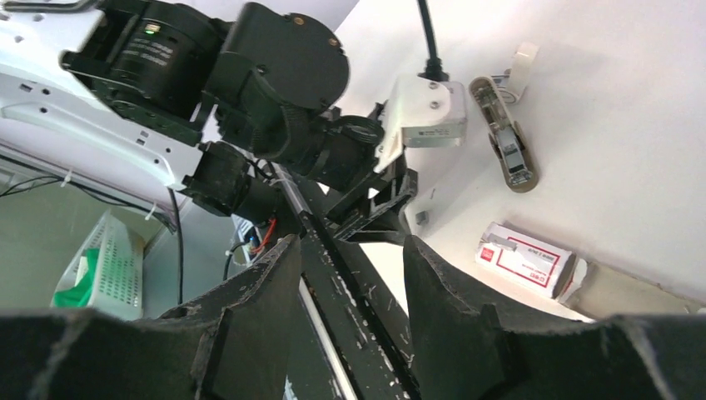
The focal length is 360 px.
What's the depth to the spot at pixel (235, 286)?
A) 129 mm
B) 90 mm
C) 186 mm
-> B
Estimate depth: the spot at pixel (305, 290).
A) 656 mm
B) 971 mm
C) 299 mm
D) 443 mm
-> D
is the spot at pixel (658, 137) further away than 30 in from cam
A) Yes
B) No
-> B
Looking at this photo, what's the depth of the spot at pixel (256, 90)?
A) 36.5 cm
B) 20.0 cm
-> B
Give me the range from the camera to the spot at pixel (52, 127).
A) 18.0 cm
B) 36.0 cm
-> B
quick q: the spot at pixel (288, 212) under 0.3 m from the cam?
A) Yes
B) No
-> B
